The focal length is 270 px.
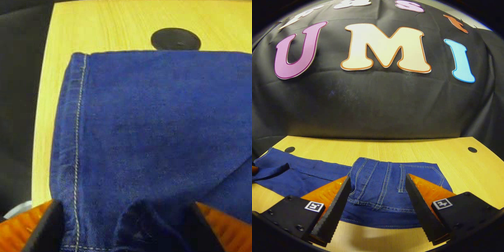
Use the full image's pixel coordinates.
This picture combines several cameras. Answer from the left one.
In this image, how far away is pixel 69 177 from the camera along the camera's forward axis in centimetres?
16.2

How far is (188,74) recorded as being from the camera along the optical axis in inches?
8.96

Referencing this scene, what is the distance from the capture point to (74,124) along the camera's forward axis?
190 millimetres

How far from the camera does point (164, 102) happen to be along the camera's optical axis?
0.204 m

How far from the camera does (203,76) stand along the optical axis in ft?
0.736

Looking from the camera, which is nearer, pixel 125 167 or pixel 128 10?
pixel 125 167

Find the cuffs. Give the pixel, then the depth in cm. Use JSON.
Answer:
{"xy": [107, 248], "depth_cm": 13.4}

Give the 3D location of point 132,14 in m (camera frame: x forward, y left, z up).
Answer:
(0.316, -0.009, 0.165)

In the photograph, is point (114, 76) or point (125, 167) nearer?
point (125, 167)

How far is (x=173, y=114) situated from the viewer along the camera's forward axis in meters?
0.196

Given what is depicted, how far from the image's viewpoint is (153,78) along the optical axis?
22.5 centimetres

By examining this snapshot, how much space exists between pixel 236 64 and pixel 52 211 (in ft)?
0.716

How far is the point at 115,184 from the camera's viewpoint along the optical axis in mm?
158

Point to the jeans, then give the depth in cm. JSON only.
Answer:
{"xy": [230, 133], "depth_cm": 18.3}

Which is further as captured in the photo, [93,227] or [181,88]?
[181,88]

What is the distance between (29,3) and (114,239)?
35.2cm

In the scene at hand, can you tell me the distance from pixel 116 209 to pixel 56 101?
0.371 feet

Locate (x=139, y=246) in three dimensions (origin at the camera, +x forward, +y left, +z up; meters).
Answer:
(0.132, -0.007, -0.076)

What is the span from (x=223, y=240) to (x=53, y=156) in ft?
0.398
